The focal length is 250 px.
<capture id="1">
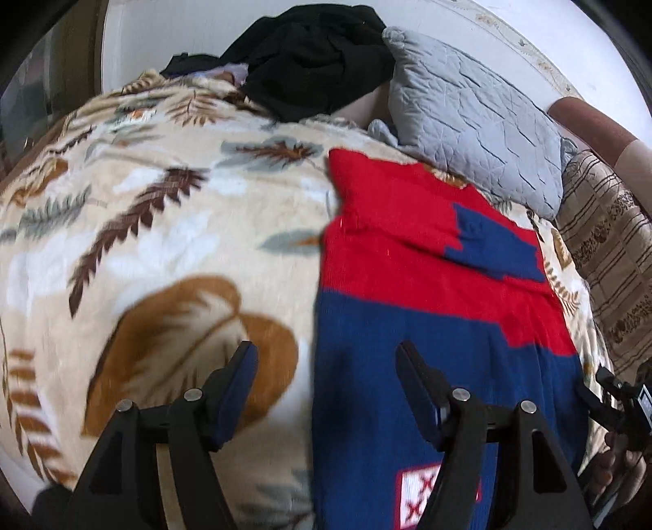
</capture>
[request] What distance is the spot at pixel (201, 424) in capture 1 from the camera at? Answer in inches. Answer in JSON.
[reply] {"estimate_in": 2.4}
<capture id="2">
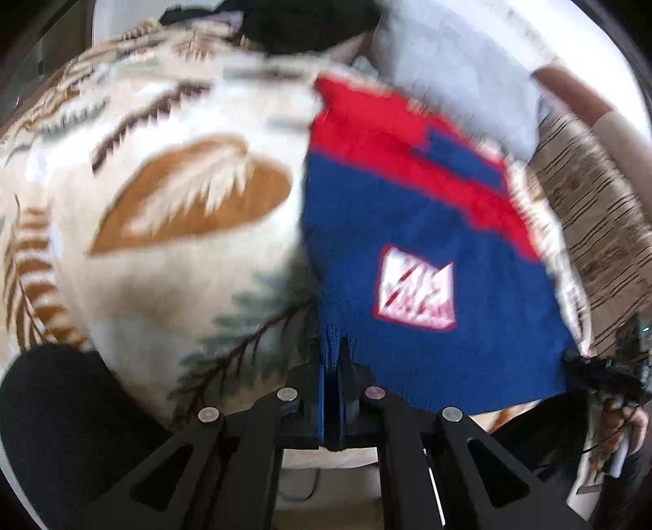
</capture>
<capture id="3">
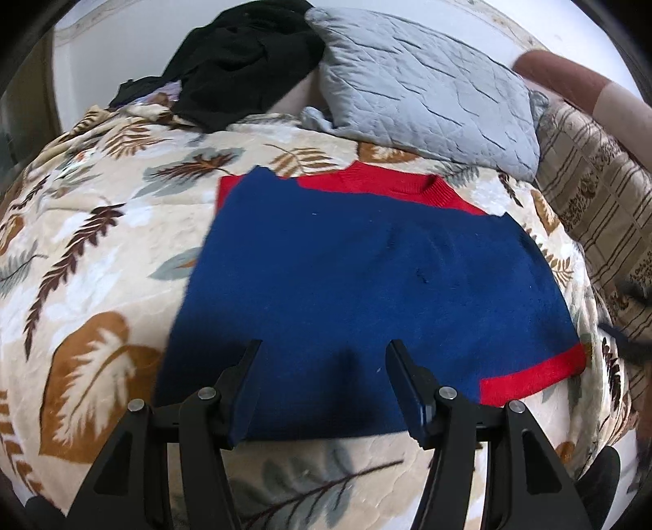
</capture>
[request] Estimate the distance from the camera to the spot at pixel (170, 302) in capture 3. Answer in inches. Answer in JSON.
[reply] {"estimate_in": 6.4}
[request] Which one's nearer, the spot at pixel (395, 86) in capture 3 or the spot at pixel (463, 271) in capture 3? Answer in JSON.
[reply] {"estimate": "spot at pixel (463, 271) in capture 3"}
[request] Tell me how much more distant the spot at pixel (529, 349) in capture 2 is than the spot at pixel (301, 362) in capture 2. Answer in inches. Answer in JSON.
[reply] {"estimate_in": 2.4}
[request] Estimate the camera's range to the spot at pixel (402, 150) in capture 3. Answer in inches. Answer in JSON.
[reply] {"estimate_in": 15.1}
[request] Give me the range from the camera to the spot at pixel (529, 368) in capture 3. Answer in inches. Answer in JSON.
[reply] {"estimate_in": 6.0}
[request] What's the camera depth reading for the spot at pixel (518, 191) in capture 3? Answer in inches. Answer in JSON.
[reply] {"estimate_in": 15.3}
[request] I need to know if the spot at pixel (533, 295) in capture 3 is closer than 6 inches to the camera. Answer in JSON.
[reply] {"estimate": false}
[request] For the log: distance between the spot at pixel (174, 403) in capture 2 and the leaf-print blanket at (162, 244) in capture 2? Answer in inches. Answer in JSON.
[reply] {"estimate_in": 3.6}
